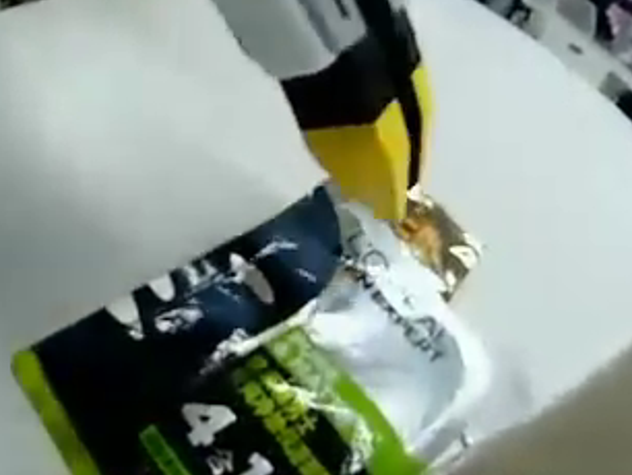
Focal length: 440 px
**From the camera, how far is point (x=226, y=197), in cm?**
19.4 centimeters

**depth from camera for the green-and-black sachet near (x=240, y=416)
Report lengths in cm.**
12.7 centimeters

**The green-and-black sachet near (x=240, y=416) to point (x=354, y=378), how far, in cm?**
4.4 centimeters

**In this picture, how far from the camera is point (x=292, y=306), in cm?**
16.0 centimeters

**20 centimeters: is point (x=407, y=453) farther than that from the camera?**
no

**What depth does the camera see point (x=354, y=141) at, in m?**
0.125 meters

